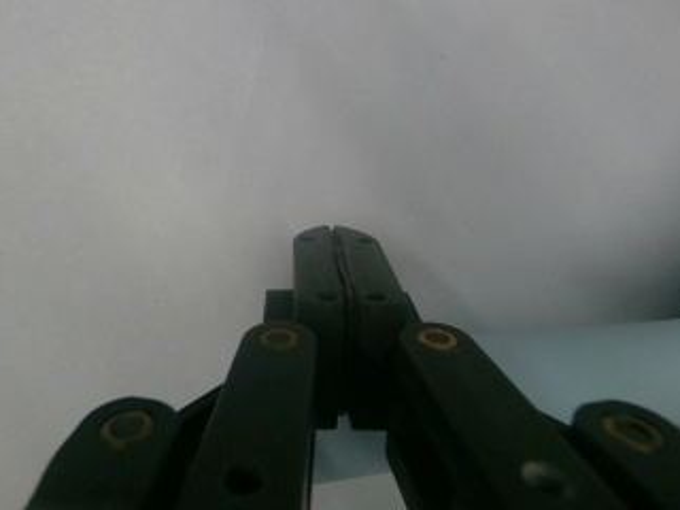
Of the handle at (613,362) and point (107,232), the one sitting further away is point (107,232).
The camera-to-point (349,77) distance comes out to 12.6 cm.
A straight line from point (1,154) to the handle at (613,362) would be 16.1 cm long.
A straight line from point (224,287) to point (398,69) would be 7.5 cm long.
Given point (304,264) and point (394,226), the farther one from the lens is point (394,226).
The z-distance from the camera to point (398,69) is 12.7 cm.
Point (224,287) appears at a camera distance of 12.2 cm.
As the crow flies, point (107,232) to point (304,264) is 6.6 cm.
